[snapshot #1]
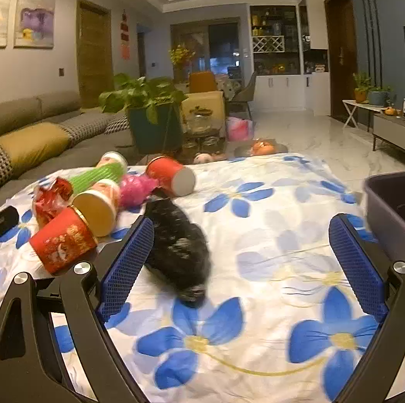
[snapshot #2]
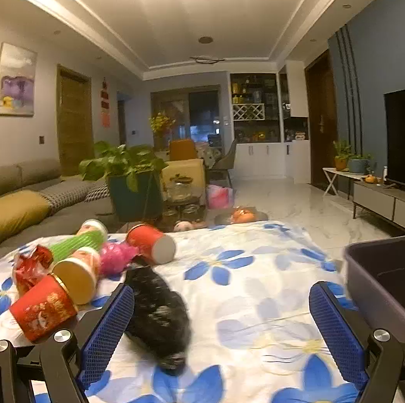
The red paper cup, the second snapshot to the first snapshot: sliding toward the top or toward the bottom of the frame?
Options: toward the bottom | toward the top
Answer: toward the top
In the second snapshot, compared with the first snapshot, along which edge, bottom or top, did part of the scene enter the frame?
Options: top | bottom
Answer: top
